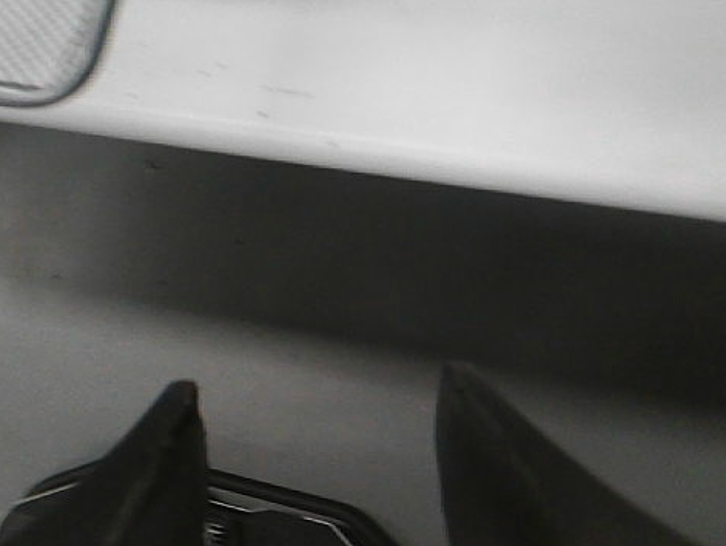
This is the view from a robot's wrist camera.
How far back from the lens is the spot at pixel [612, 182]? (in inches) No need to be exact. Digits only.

11

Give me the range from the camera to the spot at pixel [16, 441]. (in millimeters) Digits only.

1098

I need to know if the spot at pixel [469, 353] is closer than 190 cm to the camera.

Yep.

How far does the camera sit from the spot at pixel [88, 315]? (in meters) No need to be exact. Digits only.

1.12

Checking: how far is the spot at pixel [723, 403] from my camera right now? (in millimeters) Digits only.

997

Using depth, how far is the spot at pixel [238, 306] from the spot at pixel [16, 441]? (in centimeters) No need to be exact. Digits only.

38

